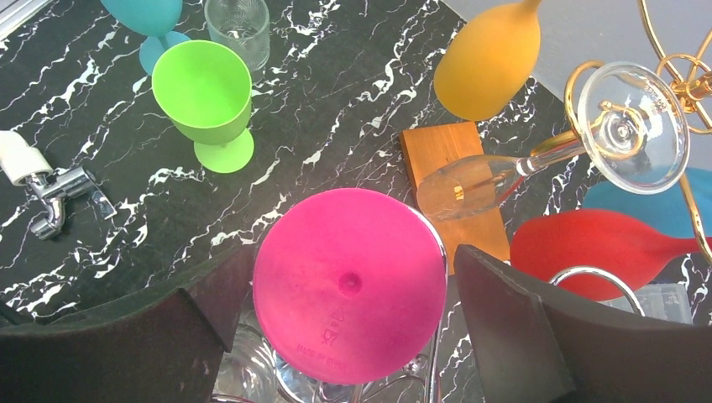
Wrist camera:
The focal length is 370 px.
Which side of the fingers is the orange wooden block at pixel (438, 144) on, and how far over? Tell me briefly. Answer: Probably 4.9 inches right.
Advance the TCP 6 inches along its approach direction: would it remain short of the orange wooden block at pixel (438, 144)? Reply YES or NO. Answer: YES
